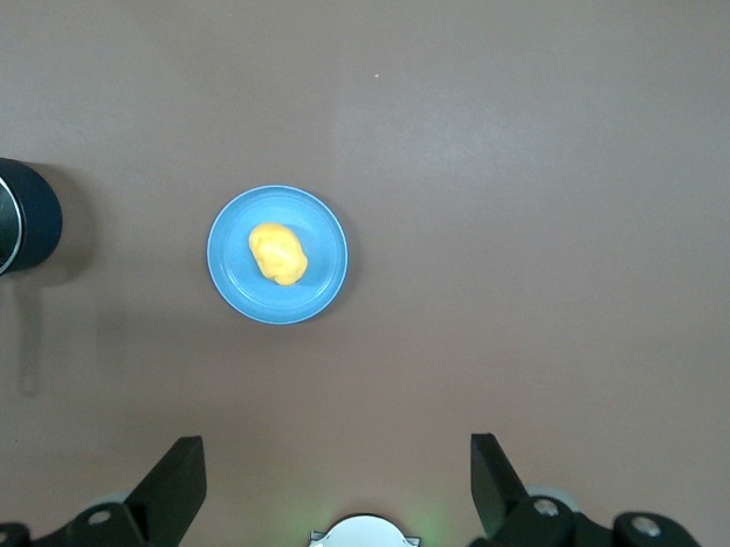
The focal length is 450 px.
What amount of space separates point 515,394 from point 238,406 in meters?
0.434

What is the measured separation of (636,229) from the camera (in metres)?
0.655

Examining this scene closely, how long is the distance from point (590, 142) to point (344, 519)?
0.698 meters

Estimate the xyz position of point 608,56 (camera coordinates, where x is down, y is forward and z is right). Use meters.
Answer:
(-0.297, 0.615, 0.334)

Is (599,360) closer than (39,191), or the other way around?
(39,191)

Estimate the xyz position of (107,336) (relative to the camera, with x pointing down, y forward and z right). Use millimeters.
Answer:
(96, 689, -394)

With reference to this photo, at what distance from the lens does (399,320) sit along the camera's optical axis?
0.681m

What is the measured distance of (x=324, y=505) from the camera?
73.6 centimetres

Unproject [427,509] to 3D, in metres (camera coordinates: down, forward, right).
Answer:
(0.388, 0.737, 0.103)

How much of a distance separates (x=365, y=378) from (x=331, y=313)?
11.4 cm

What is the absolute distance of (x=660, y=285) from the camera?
2.198 ft

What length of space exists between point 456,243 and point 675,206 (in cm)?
32.2

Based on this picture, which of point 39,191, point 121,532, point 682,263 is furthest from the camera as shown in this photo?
point 682,263

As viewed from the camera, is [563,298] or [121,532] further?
[563,298]

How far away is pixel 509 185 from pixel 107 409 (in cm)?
70.5

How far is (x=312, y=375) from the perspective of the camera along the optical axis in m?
0.698

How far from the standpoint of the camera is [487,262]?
26.19 inches

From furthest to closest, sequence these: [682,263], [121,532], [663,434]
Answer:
[663,434], [682,263], [121,532]

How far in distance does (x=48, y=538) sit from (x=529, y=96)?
26.57 inches

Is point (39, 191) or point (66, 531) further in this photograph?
point (39, 191)

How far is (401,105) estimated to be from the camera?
2.060 feet

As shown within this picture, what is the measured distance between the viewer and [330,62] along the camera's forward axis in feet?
2.028

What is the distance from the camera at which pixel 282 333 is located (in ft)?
2.251
